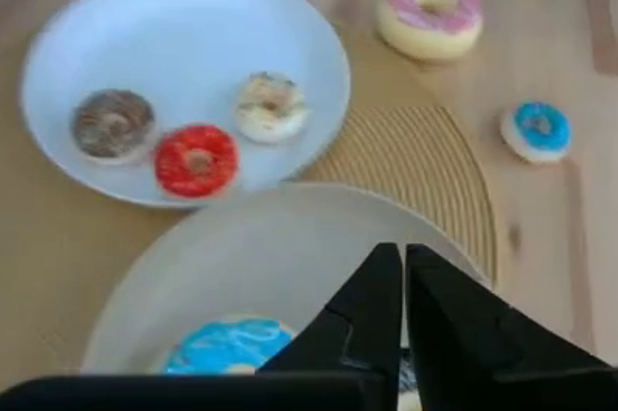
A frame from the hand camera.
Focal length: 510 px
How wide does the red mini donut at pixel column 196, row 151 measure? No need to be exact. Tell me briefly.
Looks like 45 mm.

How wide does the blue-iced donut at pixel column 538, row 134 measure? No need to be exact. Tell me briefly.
Looks like 48 mm.

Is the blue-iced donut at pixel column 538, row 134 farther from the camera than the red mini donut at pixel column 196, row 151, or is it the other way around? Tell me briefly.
My answer is the blue-iced donut.

